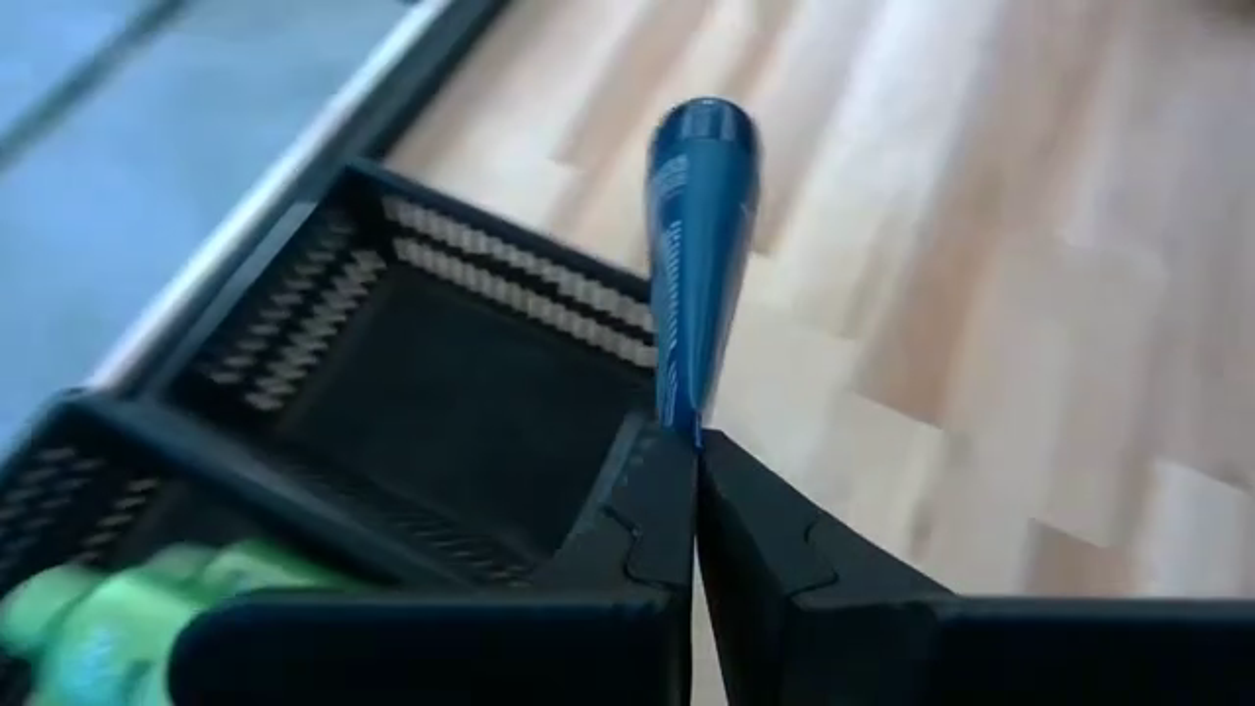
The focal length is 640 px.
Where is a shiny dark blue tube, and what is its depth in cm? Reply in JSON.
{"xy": [699, 248], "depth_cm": 12.0}
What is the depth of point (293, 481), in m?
0.19
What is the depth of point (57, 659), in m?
0.17
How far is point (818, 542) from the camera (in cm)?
6.7
